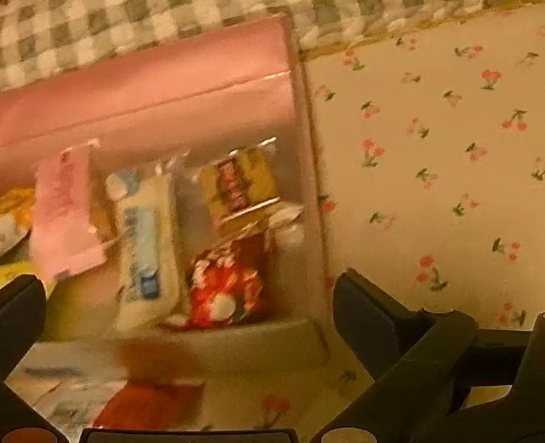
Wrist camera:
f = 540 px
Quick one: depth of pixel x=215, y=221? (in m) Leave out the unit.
0.258
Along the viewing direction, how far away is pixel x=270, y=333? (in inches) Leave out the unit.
7.7
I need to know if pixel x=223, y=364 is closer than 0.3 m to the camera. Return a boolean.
True
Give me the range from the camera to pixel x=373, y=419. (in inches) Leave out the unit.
2.6
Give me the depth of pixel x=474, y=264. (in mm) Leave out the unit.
235
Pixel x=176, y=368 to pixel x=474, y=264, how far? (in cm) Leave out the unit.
13.8
